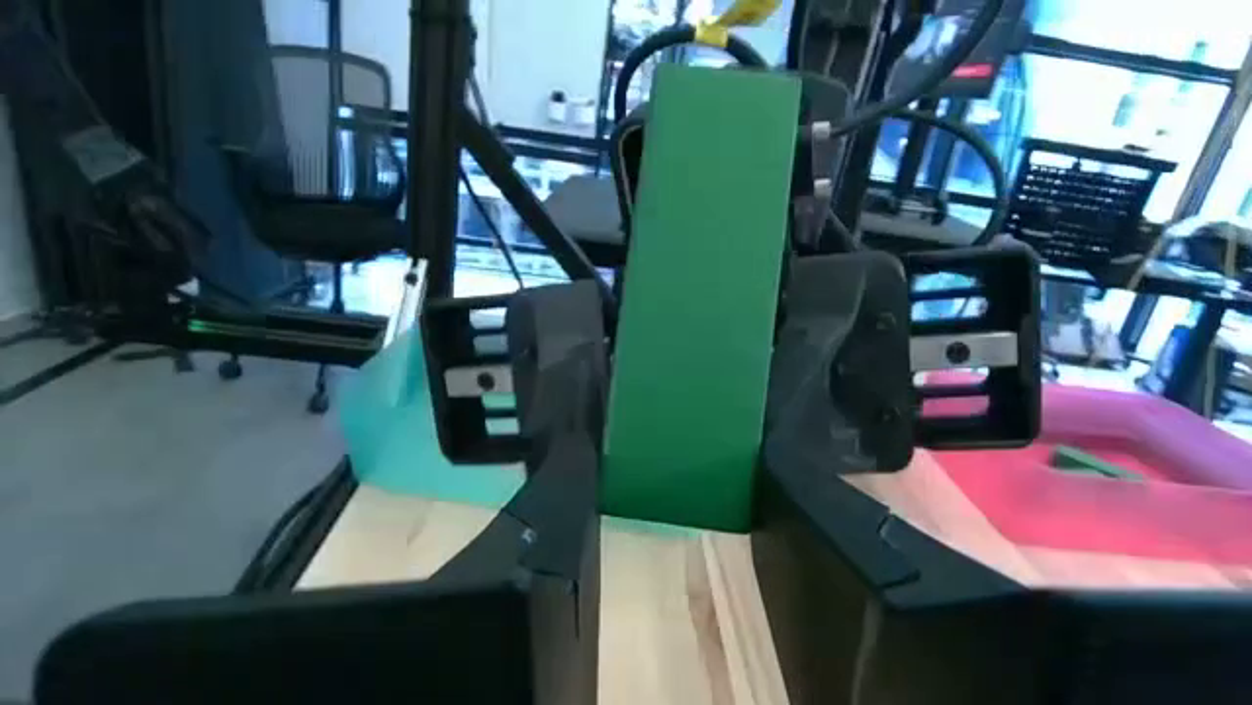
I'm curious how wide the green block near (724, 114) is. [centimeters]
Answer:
That'd be about 2.3 centimeters.
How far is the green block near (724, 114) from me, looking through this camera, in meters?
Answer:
Around 0.101 meters.
